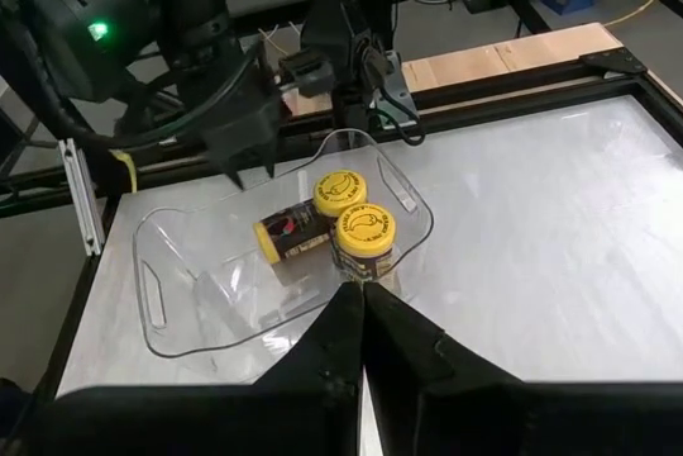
Query: What's the z-distance of the yellow lid at column 339, row 190 from the camera? Measure in m.
Result: 0.374
Query: Could you tell me the width of the yellow lid at column 339, row 190? Measure in m.
Result: 0.050
Query: Tell me the distance from the viewpoint to the yellow-lidded jar at column 364, row 226. Measure in m.
Result: 0.342
